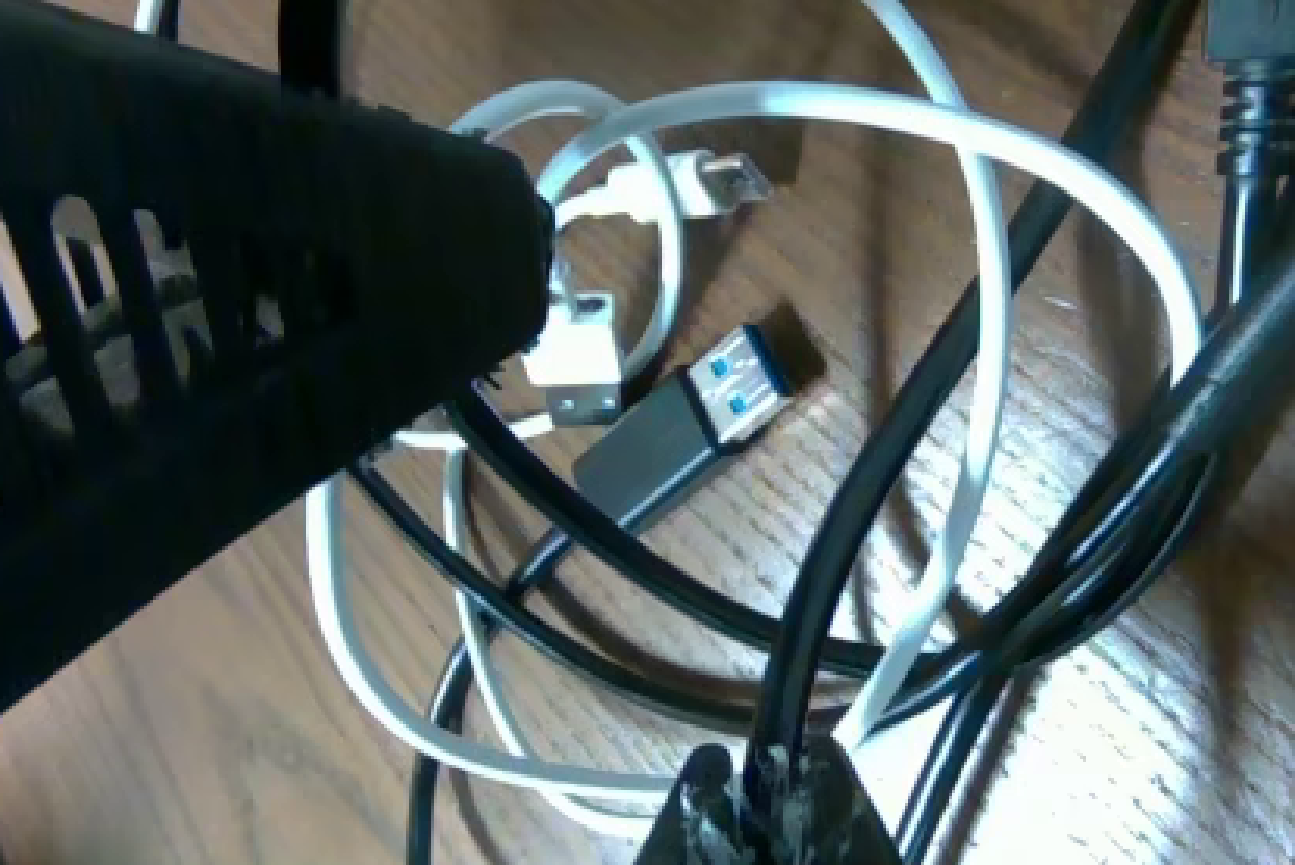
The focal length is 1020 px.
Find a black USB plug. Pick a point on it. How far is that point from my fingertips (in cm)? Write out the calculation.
Where the fingertips would meet: pixel (740, 855), depth ≈ 9.5 cm
Black USB plug: pixel (713, 404), depth ≈ 14.0 cm
Ahead = object depth - fingertip depth = 14.0 - 9.5 = 4.5 cm
Right of the fingertips ≈ -0.4 cm
Down from the fingertips ≈ -4.6 cm
Distance = sqrt(ahead^2 + right^2 + down^2) = sqrt(4.5^2 + (-0.4)^2 + (-4.6)^2) = 6.4 cm
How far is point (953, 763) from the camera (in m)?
0.126
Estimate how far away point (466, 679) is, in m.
0.184
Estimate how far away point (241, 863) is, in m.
0.243
